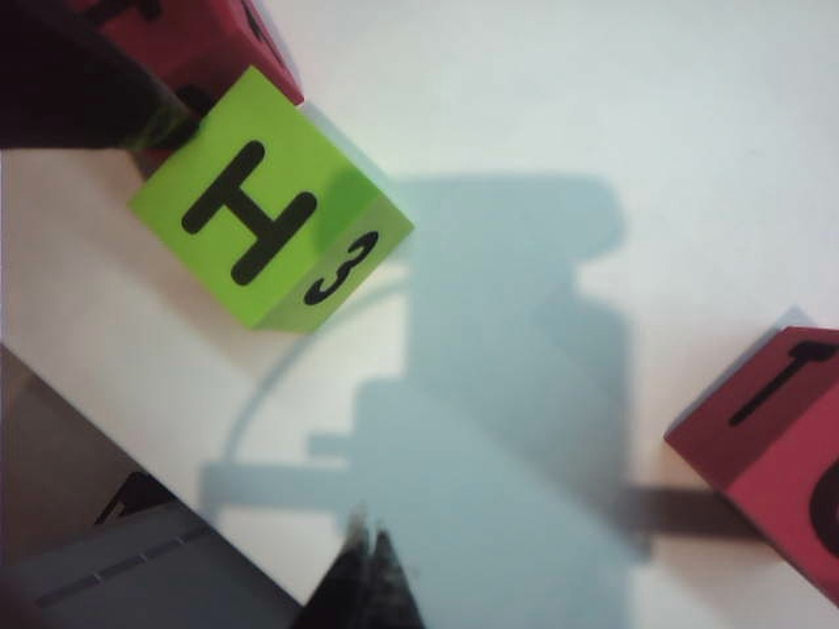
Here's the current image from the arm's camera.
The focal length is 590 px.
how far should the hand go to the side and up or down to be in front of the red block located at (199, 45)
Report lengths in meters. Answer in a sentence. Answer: Slide 0.055m left and 0.059m up.
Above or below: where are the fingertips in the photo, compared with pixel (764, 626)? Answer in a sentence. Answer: The fingertips appear above pixel (764, 626) in the photo.
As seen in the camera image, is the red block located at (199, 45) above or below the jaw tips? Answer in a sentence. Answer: In the camera image, the red block located at (199, 45) is above the jaw tips.
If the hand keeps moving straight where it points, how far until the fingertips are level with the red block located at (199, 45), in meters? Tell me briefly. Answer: About 0.112m along the axis.
